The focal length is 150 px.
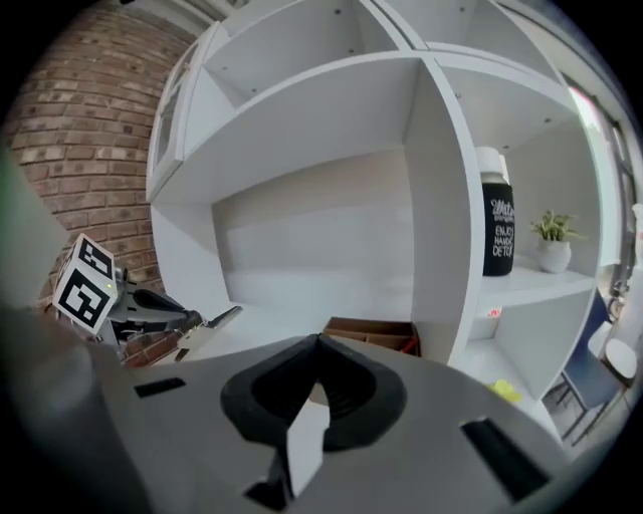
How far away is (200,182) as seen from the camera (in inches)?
12.25

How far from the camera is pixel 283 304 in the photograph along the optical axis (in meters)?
0.60

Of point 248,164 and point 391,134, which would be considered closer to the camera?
point 391,134

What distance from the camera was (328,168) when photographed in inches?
16.65

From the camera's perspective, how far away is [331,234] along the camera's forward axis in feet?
1.54

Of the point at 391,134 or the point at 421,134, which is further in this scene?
the point at 391,134

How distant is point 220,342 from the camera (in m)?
0.42

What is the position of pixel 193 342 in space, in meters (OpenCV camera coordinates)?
(-0.186, 0.122, 0.165)

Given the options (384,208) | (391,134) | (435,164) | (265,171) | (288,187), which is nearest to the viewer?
(435,164)

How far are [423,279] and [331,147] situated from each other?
1.036 ft

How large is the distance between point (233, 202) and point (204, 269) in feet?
1.00

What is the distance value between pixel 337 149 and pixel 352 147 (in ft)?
0.11

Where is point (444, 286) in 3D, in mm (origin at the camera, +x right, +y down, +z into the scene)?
(147, 33, 150)

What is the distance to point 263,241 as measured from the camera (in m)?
0.56

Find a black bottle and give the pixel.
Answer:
(497, 226)

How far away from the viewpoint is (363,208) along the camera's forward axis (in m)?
0.42

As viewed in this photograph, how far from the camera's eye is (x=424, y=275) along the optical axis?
9.09 inches

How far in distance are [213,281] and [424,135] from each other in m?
0.73
